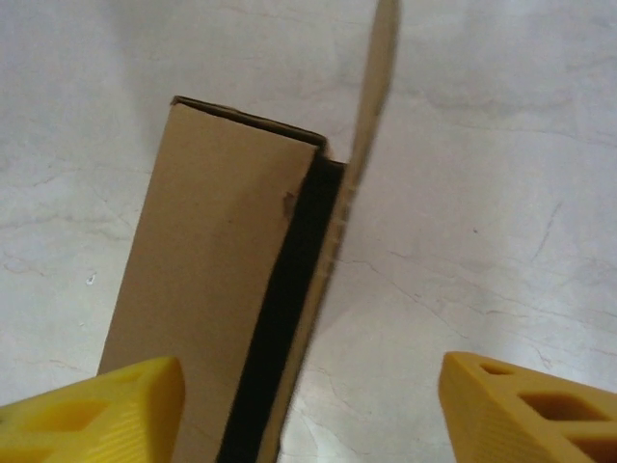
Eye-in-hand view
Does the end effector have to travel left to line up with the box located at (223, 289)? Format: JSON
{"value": true}
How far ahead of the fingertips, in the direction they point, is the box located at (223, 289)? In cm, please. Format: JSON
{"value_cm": 2.7}
